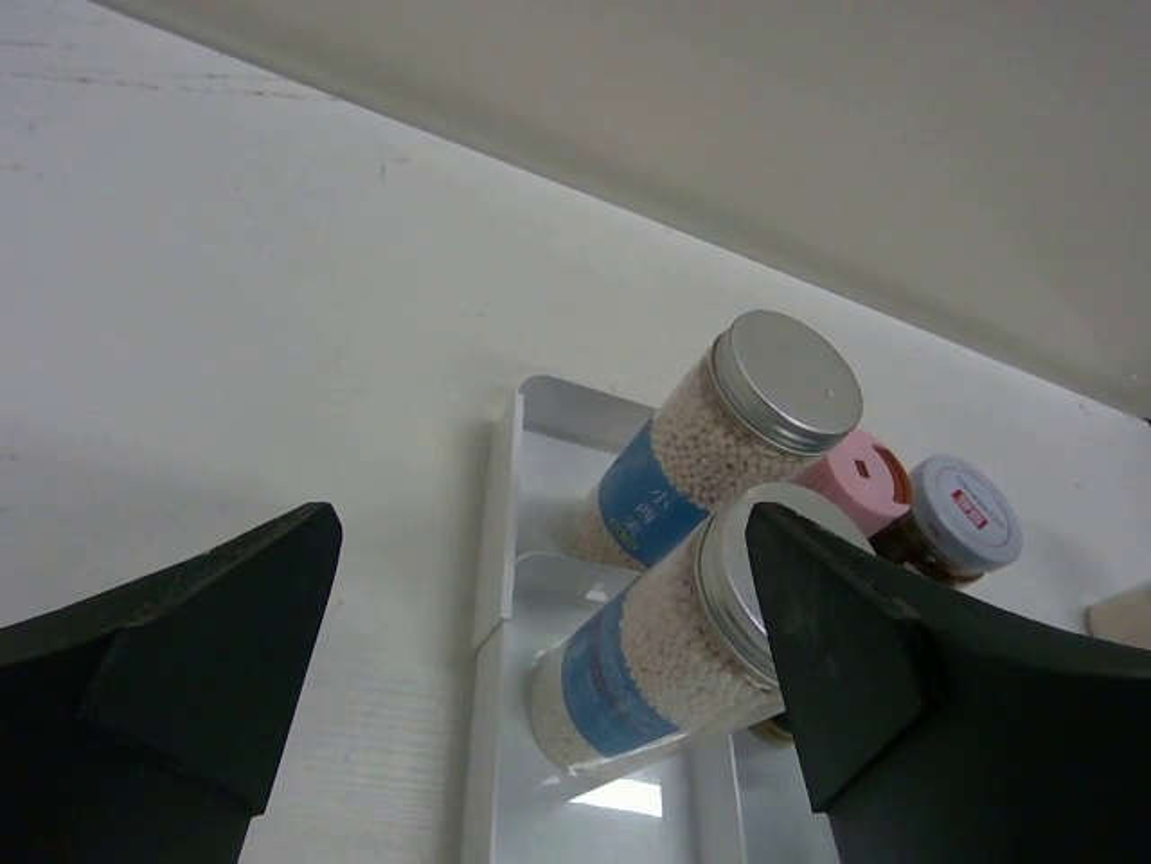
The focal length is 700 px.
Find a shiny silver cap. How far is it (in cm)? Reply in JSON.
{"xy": [788, 386], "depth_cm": 24.4}
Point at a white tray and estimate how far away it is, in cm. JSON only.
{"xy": [729, 800], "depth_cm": 28.3}
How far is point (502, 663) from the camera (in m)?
0.26
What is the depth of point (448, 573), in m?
0.32
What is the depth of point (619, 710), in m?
0.23
